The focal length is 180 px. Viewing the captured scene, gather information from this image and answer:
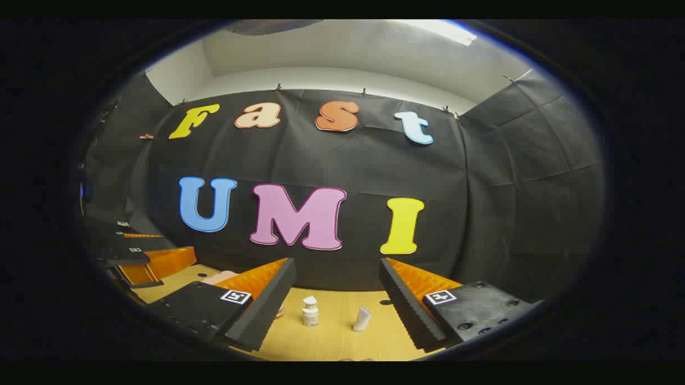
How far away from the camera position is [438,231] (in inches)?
29.90

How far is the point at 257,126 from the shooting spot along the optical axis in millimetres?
739

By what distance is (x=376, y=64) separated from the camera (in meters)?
1.566

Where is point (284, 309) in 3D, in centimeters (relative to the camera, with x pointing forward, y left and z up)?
(54.8, 23.5, -54.1)

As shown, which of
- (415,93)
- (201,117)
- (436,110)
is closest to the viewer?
(201,117)

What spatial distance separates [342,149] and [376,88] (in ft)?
4.448

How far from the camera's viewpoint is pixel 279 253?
2.193 ft

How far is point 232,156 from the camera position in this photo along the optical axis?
0.692 m

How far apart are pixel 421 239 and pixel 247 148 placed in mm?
934

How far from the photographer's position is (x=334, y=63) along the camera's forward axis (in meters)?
1.569

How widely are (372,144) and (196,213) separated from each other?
0.904 m

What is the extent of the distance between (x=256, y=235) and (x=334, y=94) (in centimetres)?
90.9

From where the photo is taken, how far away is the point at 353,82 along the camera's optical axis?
60.36 inches

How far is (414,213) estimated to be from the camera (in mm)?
756

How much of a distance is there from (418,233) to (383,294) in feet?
1.343

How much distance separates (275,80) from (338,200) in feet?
5.526

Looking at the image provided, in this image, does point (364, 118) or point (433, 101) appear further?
point (433, 101)

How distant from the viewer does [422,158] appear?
2.675ft

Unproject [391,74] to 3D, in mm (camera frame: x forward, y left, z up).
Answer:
(1699, -633, 1693)

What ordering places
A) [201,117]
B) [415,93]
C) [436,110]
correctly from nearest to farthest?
[201,117] < [436,110] < [415,93]

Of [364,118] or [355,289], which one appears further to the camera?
[364,118]

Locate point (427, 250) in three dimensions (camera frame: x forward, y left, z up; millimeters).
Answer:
(740, -407, -310)

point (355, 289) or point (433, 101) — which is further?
point (433, 101)
